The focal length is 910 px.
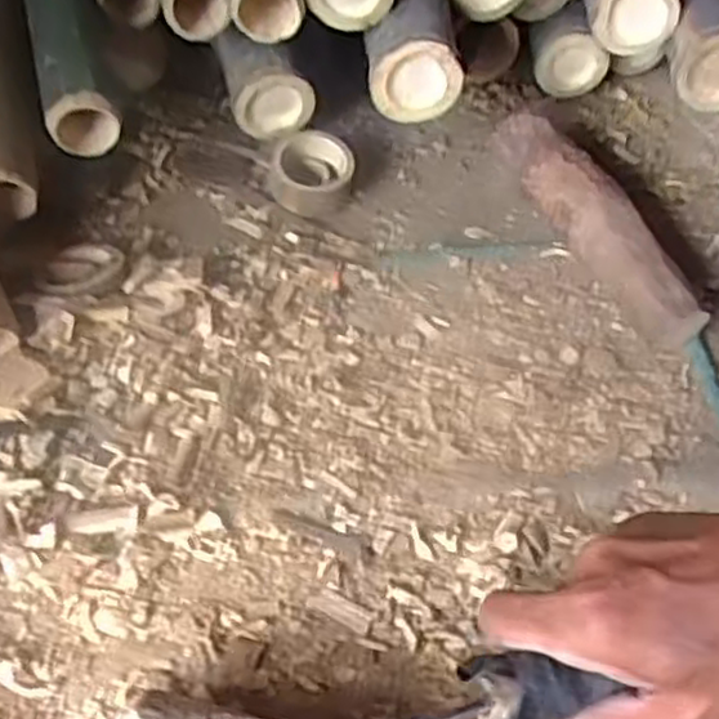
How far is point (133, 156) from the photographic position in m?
0.81

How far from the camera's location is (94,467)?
0.60m

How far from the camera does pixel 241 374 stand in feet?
2.20

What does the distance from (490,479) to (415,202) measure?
0.30 metres

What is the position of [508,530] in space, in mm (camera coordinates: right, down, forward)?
(97, 111, 596)

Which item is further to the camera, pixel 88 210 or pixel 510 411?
pixel 88 210

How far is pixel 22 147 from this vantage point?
0.74 m

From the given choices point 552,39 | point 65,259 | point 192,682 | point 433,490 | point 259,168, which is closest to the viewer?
point 192,682

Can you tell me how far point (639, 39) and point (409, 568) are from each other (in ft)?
1.75

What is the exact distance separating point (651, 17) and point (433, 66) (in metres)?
0.23

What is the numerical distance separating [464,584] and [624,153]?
49.9 centimetres

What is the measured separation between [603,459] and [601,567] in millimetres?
299

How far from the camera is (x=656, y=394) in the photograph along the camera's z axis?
0.69 metres

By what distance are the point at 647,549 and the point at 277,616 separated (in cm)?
26.4

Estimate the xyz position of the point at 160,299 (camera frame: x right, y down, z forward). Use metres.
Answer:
(-0.150, -0.046, 0.686)

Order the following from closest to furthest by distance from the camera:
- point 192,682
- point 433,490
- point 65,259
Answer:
point 192,682
point 433,490
point 65,259

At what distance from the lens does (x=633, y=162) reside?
878mm

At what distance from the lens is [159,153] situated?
821mm

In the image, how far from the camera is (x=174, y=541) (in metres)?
0.57

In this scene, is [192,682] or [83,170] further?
[83,170]

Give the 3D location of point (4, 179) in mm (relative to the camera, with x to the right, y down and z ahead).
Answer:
(-262, -133, 669)

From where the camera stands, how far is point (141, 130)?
835 millimetres
